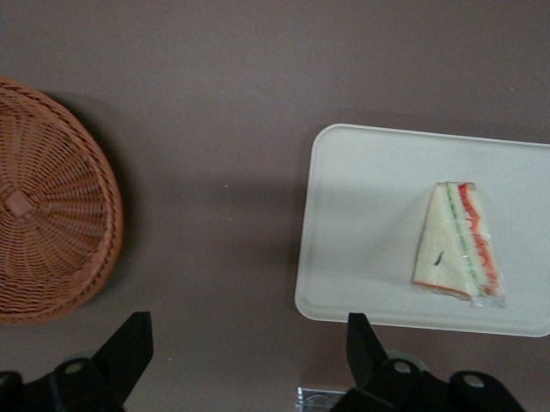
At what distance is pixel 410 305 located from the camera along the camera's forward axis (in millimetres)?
463

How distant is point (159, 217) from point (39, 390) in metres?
0.35

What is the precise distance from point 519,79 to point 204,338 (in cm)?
52.6

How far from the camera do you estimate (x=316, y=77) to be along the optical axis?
0.39 m

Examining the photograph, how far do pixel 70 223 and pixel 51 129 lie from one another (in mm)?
117

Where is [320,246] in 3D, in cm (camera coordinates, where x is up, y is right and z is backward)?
(-4.8, 5.7, -44.3)

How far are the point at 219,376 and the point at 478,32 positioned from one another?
0.56 metres

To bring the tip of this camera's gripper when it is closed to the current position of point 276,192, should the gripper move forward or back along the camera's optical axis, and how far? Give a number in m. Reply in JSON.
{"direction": "forward", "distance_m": 0.264}

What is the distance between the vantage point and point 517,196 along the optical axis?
1.396ft

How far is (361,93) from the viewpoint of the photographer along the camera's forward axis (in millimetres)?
397

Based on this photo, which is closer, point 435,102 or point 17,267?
point 435,102

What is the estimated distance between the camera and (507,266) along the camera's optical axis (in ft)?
1.47

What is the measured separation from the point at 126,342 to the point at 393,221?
0.38 metres

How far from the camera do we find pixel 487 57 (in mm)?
387

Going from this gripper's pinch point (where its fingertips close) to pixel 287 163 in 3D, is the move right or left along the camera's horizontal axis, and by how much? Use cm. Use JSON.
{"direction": "right", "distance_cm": 2.5}

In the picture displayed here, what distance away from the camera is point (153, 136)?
16.14 inches

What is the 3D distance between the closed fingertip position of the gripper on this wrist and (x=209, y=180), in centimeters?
28.5

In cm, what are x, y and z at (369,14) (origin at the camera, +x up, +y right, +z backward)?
(22.4, 10.5, -37.7)

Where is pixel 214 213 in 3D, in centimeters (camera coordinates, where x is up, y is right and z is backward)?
(-0.4, -8.2, -43.4)

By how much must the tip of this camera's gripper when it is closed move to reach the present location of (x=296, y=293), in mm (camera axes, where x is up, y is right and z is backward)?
(-61, 38, -290)

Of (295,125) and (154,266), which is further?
(154,266)

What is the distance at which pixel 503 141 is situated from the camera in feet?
1.33

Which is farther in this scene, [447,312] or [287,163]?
[447,312]

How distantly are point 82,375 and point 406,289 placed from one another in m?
0.43

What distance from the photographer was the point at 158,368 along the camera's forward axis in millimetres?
492
